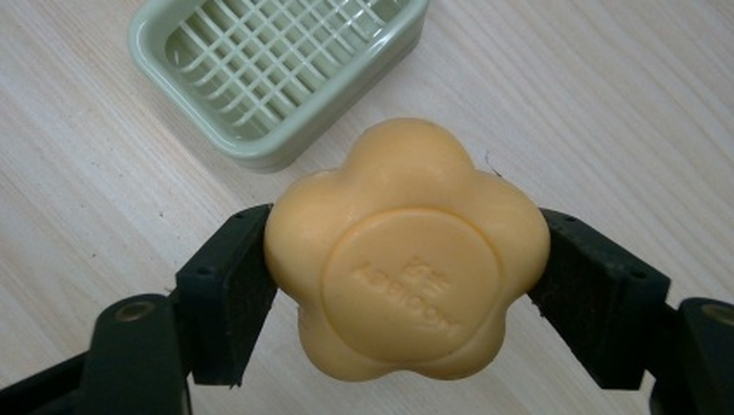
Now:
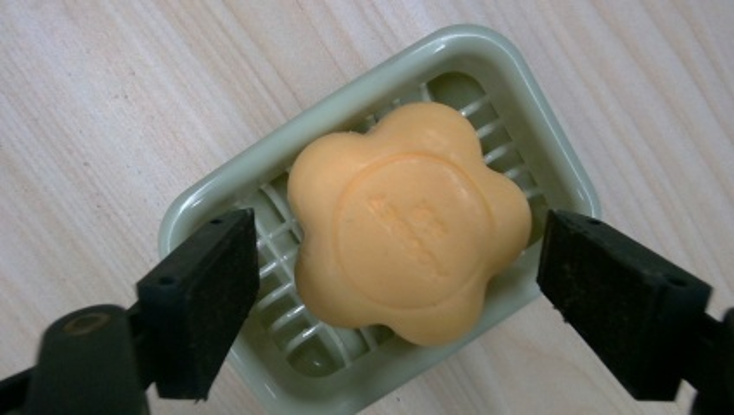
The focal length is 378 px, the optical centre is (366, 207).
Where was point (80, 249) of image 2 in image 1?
[80, 94]
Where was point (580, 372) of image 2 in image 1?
[477, 137]
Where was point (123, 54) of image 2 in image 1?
out of view
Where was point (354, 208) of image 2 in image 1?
moved
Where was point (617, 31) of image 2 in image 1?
out of view
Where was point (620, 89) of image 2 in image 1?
out of view
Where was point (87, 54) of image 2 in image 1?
out of view
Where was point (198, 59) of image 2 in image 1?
out of view
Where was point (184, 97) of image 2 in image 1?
out of view
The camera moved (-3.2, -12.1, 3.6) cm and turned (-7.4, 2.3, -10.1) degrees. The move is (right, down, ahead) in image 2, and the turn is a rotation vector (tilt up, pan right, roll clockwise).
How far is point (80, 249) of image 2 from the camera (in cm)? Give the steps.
Same point in image 1: (80, 94)
Lens distortion: small
Corrected for the turn = (80, 94) rotated by (7.4, -2.3, 10.1) degrees = (69, -22)
Disparity in y = -22 - 249 = -271 px
Pixels from centre = -22 - 207 = -229 px
Depth = (focal length * move down - pixels from centre * move ahead) / disparity = (378 * (-12.1) - (-229) * 3.6) / (-271) = (-4573.8 - (-824.4)) / (-271) = -3749.4 / (-271) = 13.8 cm
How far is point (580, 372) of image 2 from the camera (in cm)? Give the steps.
Same point in image 1: (477, 137)
Lens distortion: small
Corrected for the turn = (477, 137) rotated by (7.4, -2.3, 10.1) degrees = (479, 106)
Disparity in y = 106 - 372 = -266 px
Pixels from centre = 106 - 207 = -101 px
Depth = (focal length * move down - pixels from centre * move ahead) / disparity = (378 * (-12.1) - (-101) * 3.6) / (-266) = (-4573.8 - (-363.6)) / (-266) = -4210.2 / (-266) = 15.8 cm
